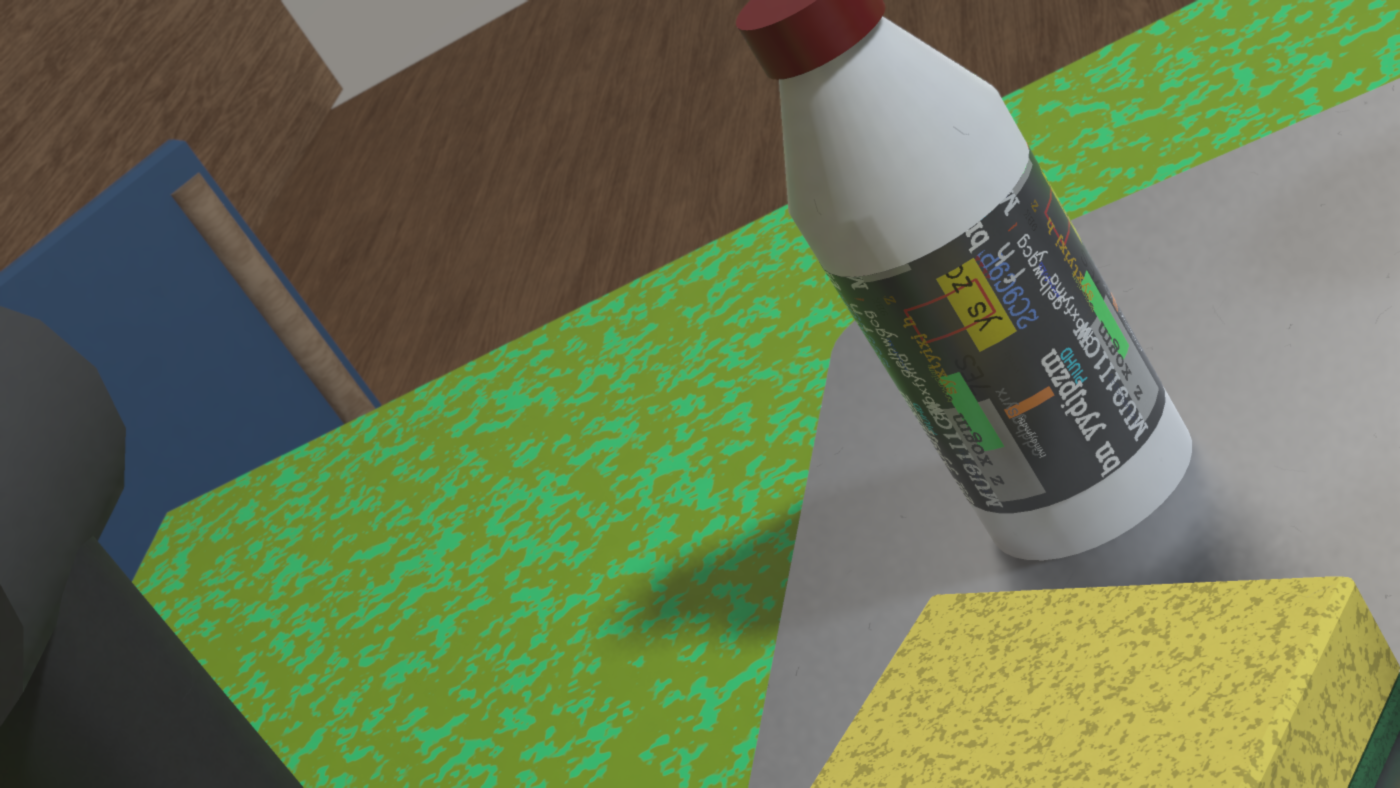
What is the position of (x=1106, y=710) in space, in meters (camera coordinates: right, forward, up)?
(0.076, 0.428, -0.059)

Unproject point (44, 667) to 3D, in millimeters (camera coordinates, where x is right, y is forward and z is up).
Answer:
(-120, 419, -50)

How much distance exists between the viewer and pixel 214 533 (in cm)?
84.8

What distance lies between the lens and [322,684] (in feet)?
2.285

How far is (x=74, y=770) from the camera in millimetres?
426

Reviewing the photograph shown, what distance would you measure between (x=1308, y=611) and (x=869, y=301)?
131 millimetres

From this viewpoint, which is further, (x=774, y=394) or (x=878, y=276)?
(x=774, y=394)

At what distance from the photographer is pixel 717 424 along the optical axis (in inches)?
27.32

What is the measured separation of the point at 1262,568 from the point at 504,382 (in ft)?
1.236

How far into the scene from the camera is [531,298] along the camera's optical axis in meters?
3.602

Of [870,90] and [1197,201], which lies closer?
[870,90]

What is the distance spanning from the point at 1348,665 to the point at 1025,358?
0.385 feet

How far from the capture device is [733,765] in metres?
0.542

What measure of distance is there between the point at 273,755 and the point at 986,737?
0.143 meters

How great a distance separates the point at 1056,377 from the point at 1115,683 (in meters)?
0.098

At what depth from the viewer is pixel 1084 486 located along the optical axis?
1.717ft

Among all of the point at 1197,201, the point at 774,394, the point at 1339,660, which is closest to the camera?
the point at 1339,660

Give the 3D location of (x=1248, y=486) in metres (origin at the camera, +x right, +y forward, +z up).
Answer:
(0.124, 0.518, -0.021)

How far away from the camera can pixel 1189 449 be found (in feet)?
1.773

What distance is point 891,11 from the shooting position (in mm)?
3775

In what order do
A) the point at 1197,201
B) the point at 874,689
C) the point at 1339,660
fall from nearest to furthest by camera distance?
the point at 1339,660
the point at 874,689
the point at 1197,201

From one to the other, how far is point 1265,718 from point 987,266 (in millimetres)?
134
